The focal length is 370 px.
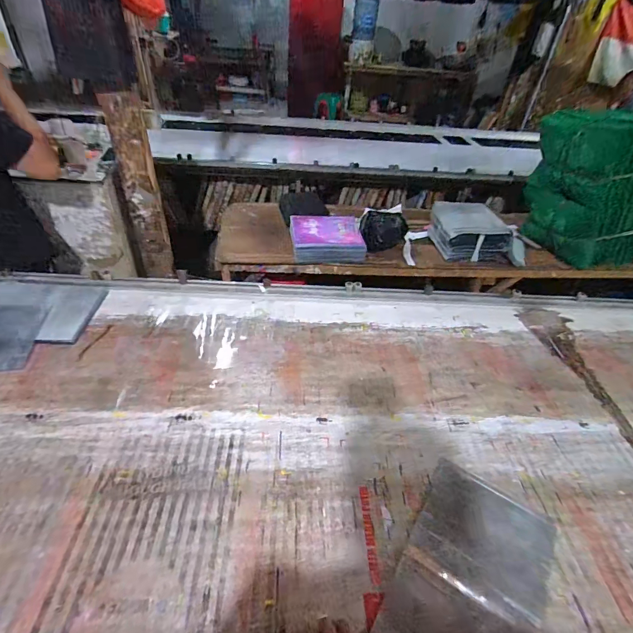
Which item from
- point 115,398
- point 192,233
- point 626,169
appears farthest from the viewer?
point 192,233

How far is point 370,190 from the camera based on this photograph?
252.9 cm

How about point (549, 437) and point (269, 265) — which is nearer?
point (549, 437)

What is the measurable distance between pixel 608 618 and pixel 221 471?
76.6cm

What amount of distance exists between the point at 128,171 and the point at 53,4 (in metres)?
0.482

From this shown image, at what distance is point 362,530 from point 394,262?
113.2cm

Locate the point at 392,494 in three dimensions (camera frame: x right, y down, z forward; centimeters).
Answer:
(16.3, 38.5, 80.4)

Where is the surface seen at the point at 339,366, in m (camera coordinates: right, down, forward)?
(0.065, 0.144, 1.073)

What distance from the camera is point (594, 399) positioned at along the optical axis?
1039mm

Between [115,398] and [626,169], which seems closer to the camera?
[115,398]

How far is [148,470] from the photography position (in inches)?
31.53

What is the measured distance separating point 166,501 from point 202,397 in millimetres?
265

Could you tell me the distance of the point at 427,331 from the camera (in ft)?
3.973

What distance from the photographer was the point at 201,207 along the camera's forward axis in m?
2.524

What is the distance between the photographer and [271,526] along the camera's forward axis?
28.98 inches

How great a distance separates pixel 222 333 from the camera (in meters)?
1.147

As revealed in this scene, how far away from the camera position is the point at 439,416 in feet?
3.159

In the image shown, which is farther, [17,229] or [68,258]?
[68,258]

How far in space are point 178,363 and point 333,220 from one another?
3.070ft

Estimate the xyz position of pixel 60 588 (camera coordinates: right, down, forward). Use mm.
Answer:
(-439, 465, 637)

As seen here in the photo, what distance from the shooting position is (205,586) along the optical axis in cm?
65.3

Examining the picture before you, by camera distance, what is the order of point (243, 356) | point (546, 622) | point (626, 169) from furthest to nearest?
1. point (626, 169)
2. point (243, 356)
3. point (546, 622)

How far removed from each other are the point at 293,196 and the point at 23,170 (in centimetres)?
159.5
